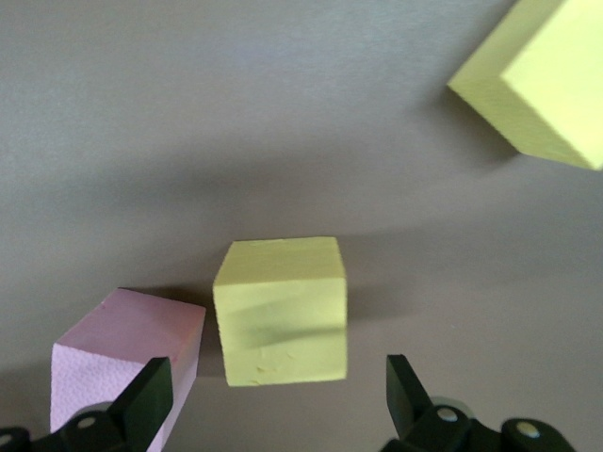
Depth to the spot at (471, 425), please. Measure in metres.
0.101

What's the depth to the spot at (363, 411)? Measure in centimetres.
26.4

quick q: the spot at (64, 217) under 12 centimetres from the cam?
no

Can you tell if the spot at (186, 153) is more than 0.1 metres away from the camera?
yes

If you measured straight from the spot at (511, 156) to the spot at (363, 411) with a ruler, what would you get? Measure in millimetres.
198

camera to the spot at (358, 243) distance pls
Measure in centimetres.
22.4

